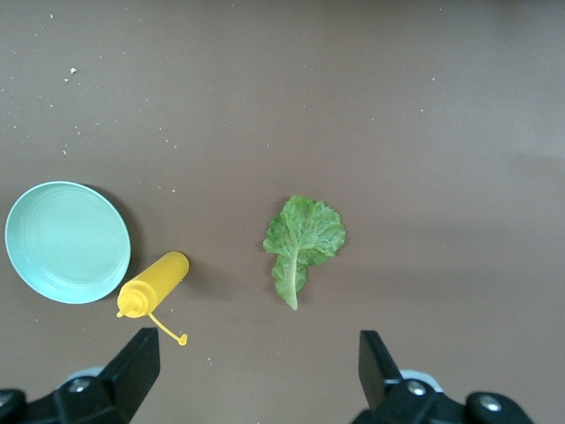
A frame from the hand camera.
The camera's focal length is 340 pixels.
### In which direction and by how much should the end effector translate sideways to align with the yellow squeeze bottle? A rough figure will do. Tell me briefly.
It's 16 cm to the left.

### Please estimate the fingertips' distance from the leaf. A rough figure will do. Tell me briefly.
Approximately 36 cm.

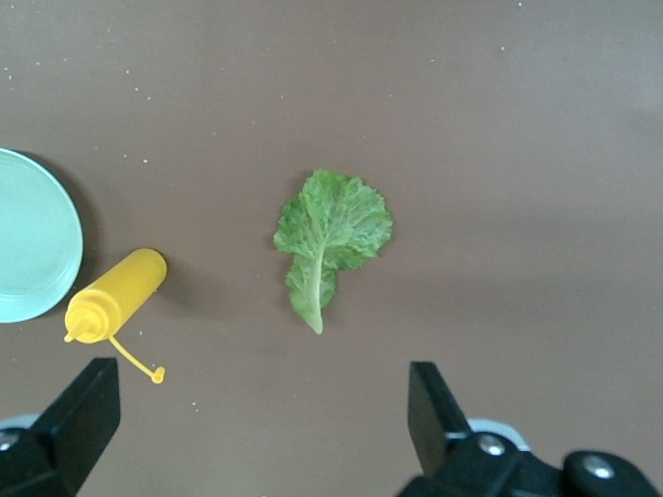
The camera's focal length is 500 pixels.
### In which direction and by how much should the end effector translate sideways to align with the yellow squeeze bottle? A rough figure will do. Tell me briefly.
It's 15 cm to the left.

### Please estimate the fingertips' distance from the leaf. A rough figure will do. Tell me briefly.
Approximately 37 cm.

